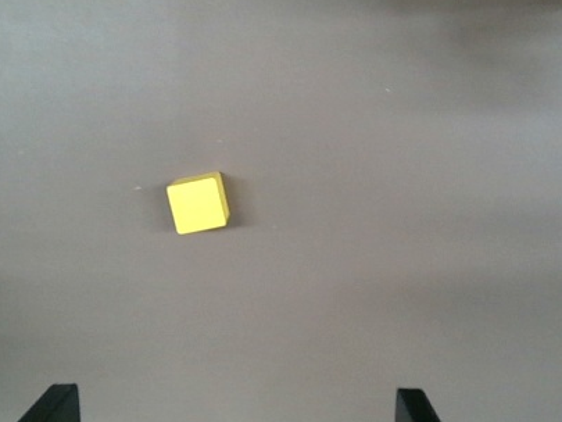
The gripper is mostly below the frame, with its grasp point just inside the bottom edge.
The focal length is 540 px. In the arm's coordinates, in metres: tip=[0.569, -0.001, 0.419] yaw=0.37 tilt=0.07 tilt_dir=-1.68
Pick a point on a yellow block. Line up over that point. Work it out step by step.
Yellow block: at (199, 204)
Where the gripper would land: (276, 193)
Gap right in the image ~ -0.075 m
Gap up in the image ~ -0.003 m
Image right, in the arm's axes = (cos(yaw), sin(yaw)) = (cos(0.37), sin(0.37)) = (0.932, 0.362)
Image up, in the arm's axes = (-sin(yaw), cos(yaw)) = (-0.362, 0.932)
Move = gap right * image right + gap up * image up = -0.075 * (0.932, 0.362) + (-0.003) * (-0.362, 0.932) = (-0.069, -0.030) m
Goal = tip + move = (0.569, -0.001) + (-0.069, -0.030) = (0.500, -0.031) m
Distance to move = sqrt((-0.069)**2 + (-0.030)**2) = 0.075 m
Lined up before the move (within 0.02 m)? 0.075 >= 0.02, so no
